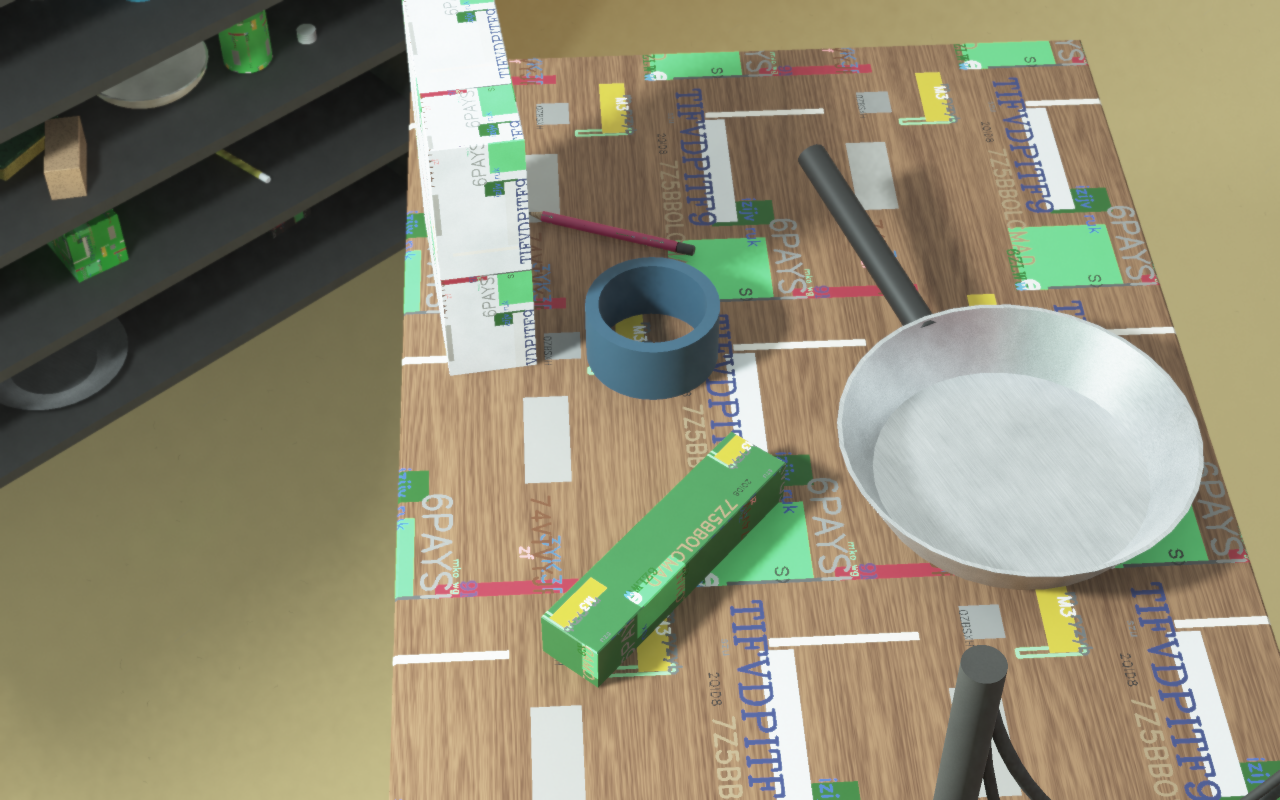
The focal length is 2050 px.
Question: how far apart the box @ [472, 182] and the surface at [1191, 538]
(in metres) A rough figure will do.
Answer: 0.5

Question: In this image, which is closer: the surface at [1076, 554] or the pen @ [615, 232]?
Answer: surface at [1076, 554]

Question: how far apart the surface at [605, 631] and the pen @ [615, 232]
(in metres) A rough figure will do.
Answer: 0.4

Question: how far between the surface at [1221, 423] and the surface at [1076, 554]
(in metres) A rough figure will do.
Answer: 1.4

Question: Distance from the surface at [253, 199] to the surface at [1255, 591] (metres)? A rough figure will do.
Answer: 1.7

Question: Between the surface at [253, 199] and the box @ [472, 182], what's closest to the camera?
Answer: box @ [472, 182]

